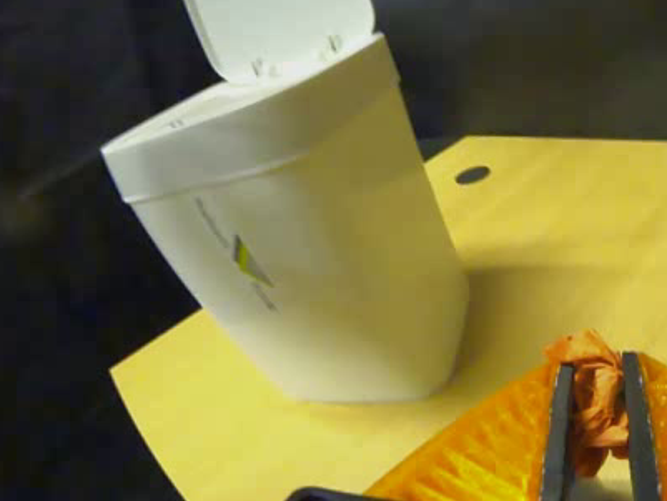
What's the camera's distance to the point at column 496, row 483? No need to be exact. Tell me briefly. Answer: Maybe 88 millimeters.
the depth at the point at column 218, row 147? No need to be exact. Tell me briefly. Answer: Estimated at 294 millimeters.
Under 50 millimeters from the camera, the point at column 656, row 383? (yes/no) Answer: No.
Please identify which of the point at column 434, row 52 and the point at column 468, row 225 is nearest the camera. Answer in a sentence. Answer: The point at column 468, row 225 is in front.
depth from camera for the point at column 484, row 185
No need to be exact. Answer in a sentence. Answer: The depth is 713 millimeters.
